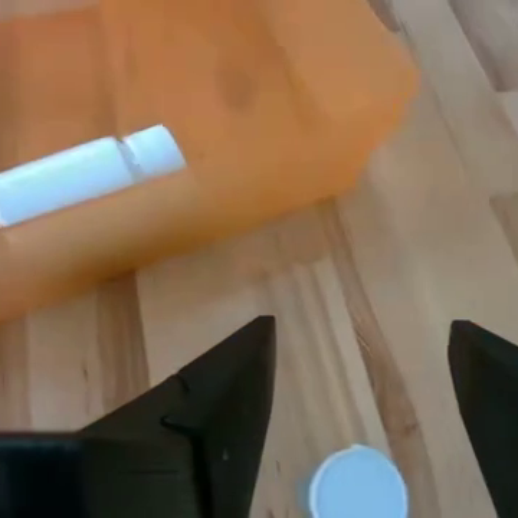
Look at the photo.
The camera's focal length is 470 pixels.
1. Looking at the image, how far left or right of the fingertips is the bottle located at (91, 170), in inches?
That's 3.9 inches to the left.
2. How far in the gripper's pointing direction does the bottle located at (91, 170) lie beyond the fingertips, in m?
Looks like 0.081 meters.
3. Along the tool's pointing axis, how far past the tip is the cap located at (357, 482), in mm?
Approx. 5 millimeters.
